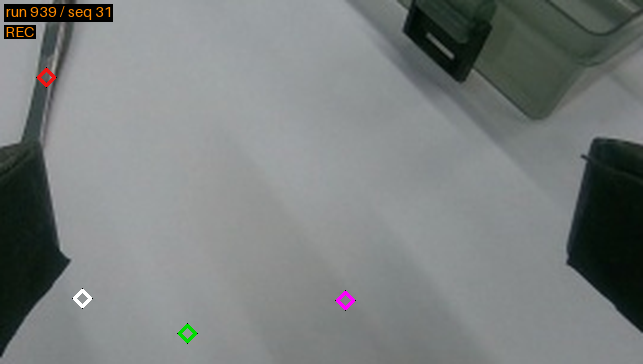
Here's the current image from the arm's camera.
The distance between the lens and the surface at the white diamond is 140 millimetres.
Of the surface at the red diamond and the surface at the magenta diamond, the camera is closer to the surface at the magenta diamond.
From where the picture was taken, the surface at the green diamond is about 137 millimetres away.
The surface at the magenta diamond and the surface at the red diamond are 124 millimetres apart.
